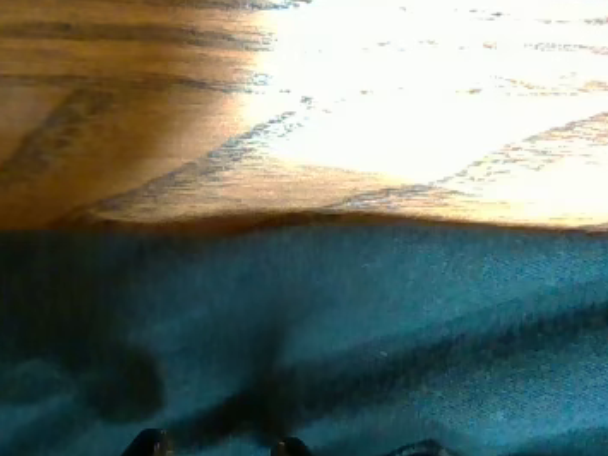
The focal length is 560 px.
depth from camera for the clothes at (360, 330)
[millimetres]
About 100 millimetres
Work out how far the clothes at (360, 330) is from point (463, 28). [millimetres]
About 51 millimetres
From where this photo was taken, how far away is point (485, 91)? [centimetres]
About 9.2 centimetres
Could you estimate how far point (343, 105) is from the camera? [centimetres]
About 8.8 centimetres
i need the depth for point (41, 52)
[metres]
About 0.076 metres
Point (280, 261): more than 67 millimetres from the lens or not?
Yes
